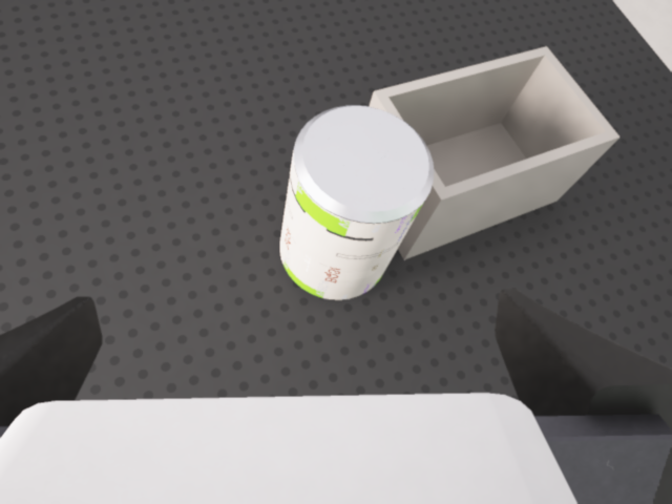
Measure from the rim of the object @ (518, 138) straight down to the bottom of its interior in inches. 2.8
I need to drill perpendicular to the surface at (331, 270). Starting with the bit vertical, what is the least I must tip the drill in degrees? 90
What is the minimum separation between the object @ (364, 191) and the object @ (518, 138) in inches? 0.3
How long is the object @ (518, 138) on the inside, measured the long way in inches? 5.1
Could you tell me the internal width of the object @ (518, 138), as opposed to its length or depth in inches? 2.8
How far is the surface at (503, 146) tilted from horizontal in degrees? 0
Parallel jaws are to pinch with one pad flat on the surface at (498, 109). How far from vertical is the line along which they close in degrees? 90
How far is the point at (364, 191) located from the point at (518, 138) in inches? 8.7
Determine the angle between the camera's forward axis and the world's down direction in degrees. 28
